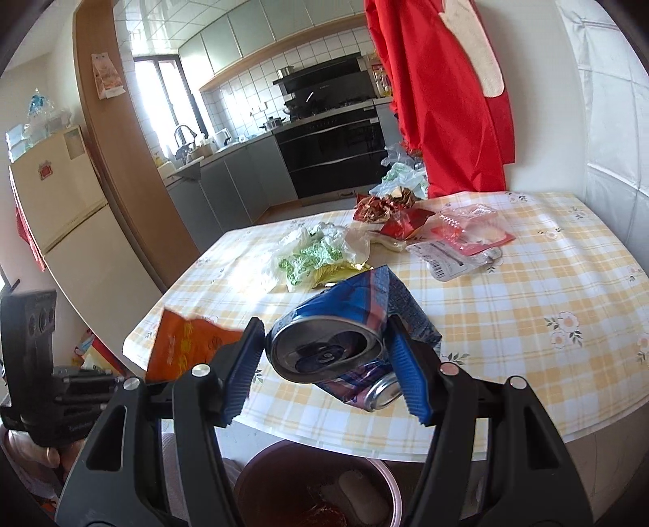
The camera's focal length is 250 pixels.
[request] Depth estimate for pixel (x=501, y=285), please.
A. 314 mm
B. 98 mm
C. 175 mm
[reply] A
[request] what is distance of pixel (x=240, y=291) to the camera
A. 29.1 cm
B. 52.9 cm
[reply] B
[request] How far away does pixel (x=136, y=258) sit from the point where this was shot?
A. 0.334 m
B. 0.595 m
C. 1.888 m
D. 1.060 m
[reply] D
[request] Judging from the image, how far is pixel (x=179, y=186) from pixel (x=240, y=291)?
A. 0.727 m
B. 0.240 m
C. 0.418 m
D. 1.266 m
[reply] D
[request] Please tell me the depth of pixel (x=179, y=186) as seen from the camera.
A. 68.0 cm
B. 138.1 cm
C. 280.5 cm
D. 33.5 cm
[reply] B
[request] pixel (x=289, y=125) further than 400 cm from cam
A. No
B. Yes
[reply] A
